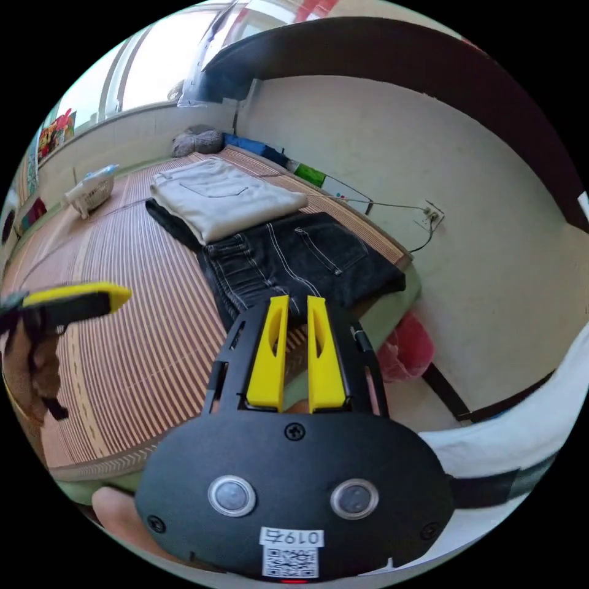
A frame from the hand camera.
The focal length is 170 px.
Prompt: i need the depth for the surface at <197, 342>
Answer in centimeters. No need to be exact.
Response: Approximately 28 cm.

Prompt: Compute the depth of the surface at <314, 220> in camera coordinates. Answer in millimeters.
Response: Approximately 529 mm.

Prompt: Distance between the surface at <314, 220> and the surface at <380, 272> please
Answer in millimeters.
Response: Approximately 269 mm.

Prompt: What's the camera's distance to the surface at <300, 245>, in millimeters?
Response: Approximately 450 mm.

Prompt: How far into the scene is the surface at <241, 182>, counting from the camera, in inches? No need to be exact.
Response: Approximately 19 in.

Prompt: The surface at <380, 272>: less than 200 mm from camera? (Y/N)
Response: N.

